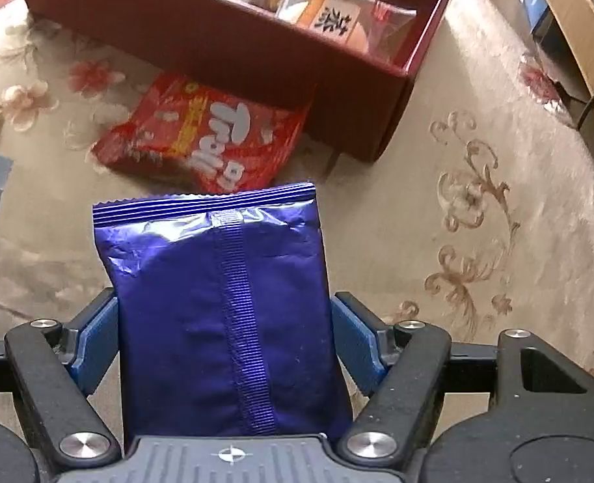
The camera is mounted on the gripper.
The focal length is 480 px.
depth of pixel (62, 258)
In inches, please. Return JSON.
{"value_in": 8.5}

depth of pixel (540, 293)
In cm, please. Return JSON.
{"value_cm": 24.7}

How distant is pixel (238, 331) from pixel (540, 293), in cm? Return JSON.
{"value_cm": 19.3}

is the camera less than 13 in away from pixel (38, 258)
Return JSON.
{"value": true}

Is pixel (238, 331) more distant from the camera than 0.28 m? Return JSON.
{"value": false}

